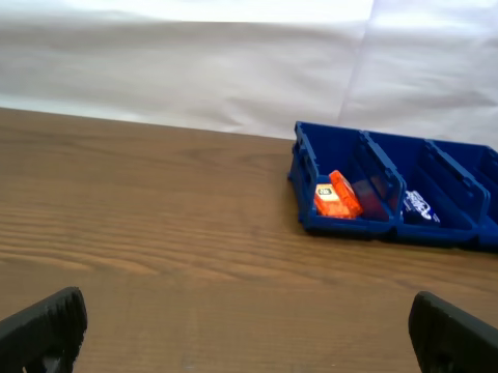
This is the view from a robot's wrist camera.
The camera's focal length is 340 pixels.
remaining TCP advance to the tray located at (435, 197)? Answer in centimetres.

33.7

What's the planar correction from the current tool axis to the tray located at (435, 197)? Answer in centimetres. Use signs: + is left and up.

[-23.7, -13.7]

